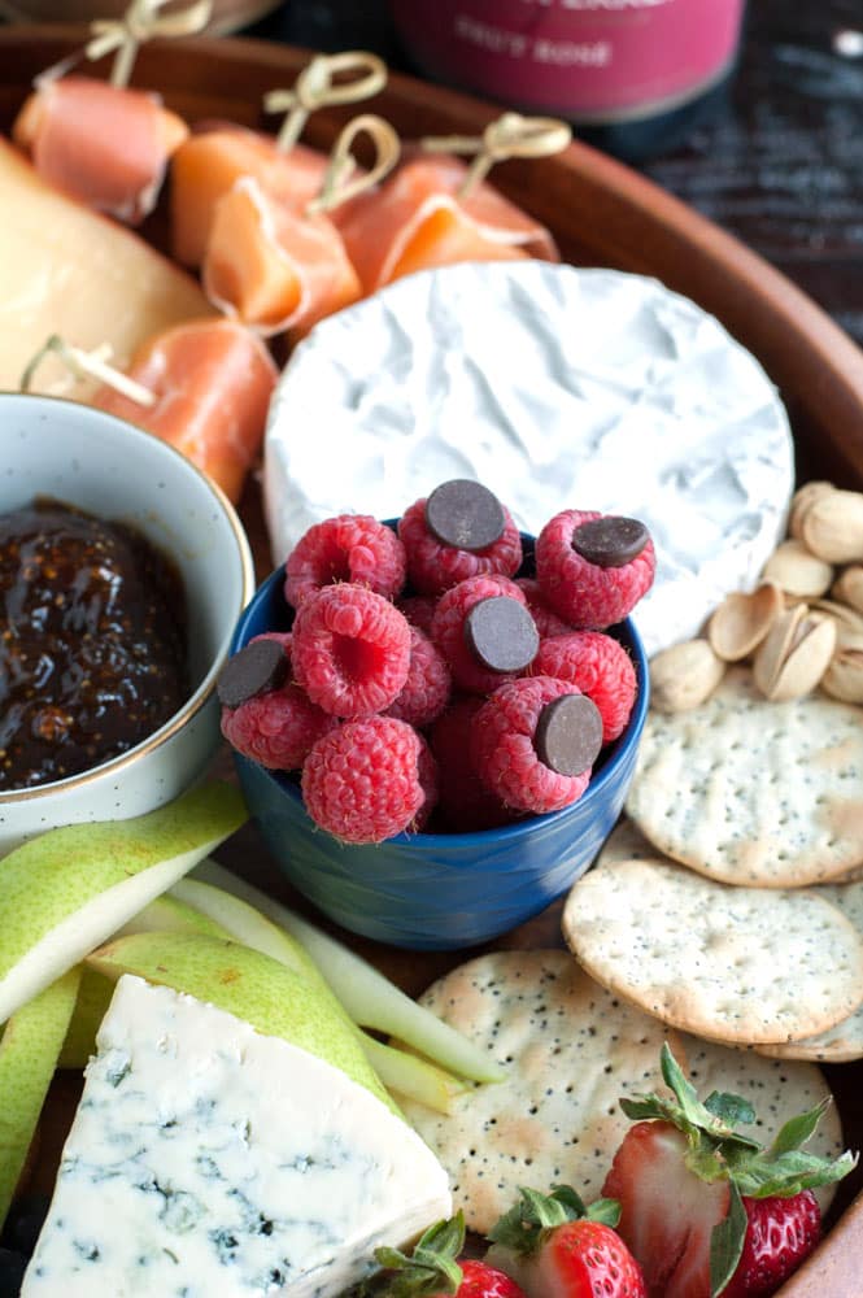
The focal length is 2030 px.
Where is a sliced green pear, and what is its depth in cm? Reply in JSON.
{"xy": [366, 988], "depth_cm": 36.4}
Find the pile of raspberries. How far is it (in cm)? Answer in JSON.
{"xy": [444, 666], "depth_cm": 33.7}
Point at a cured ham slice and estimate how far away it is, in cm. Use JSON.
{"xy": [435, 223], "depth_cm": 44.8}
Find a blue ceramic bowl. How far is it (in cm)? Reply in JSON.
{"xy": [437, 865], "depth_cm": 33.5}
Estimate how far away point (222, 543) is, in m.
0.377
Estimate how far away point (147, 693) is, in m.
0.367
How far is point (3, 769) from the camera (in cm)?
35.7
